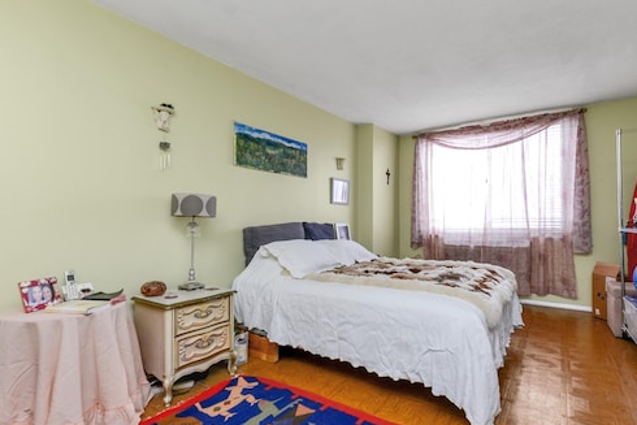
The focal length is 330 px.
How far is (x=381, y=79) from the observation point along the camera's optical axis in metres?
3.33

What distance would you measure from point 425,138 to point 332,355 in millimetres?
3929

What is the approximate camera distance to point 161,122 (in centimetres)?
256

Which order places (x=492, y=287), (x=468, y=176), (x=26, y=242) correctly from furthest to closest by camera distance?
(x=468, y=176) → (x=492, y=287) → (x=26, y=242)

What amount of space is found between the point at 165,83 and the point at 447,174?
393 centimetres

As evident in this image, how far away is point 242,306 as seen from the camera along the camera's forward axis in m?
2.84

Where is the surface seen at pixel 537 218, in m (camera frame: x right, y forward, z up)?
(2.91, 4.22, -0.09)

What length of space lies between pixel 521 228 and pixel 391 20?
3.39 metres

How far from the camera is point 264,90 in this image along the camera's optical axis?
348cm

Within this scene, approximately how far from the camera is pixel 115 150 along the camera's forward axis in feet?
7.68

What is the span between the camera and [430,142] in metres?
5.11

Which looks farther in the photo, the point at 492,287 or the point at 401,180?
the point at 401,180

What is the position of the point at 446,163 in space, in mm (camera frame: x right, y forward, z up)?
(1965, 4942, 752)

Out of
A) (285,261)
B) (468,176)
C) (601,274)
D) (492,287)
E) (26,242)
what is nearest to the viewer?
(26,242)

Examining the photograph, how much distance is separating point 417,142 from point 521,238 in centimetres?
208

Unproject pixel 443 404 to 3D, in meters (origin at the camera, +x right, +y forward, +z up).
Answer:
(0.78, 2.00, -1.20)

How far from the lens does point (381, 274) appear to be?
8.84 feet

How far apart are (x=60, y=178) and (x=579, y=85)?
4.64 m

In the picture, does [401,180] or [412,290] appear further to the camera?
[401,180]

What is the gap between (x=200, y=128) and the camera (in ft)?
9.44

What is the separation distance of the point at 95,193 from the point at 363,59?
7.68 feet

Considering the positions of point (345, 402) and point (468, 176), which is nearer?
point (345, 402)

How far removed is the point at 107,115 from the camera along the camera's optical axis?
7.56 feet
